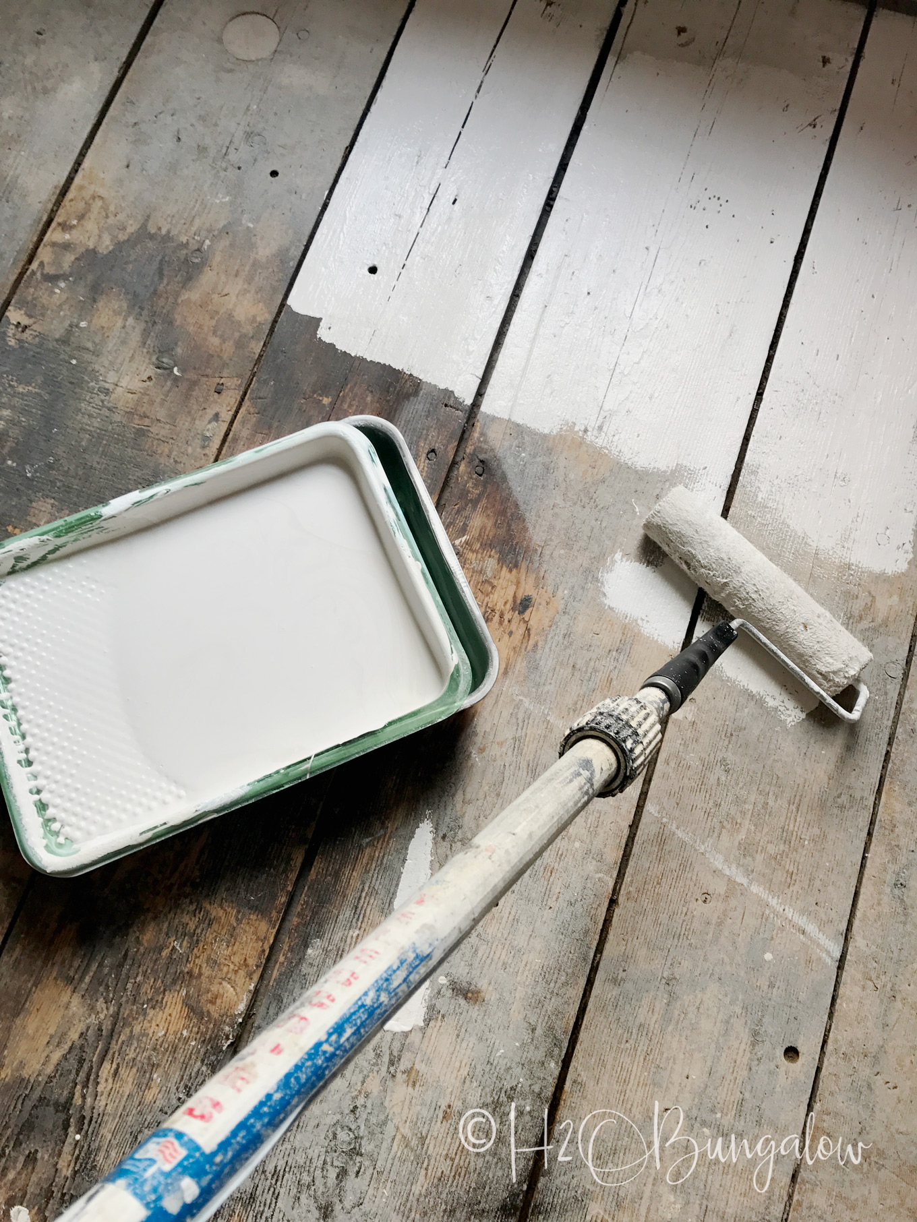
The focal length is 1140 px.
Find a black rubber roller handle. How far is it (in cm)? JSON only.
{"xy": [692, 665], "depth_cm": 94.0}
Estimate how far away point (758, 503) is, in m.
1.133
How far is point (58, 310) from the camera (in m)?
1.135
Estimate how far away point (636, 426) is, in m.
1.146
